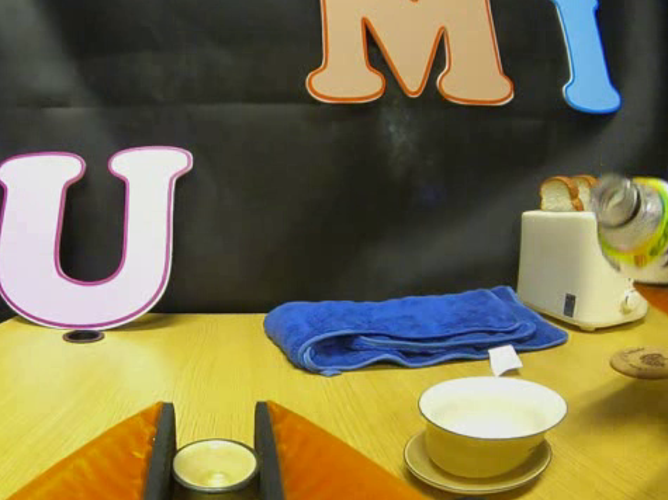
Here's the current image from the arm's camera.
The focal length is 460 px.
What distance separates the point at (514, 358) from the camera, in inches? 16.6 inches
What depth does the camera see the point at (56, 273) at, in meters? 0.511 meters
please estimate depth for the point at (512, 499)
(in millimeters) 204 millimeters
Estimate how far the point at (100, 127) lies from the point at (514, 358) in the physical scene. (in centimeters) 61.7 centimeters
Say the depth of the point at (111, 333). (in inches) 20.1 inches
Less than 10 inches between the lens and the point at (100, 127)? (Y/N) N
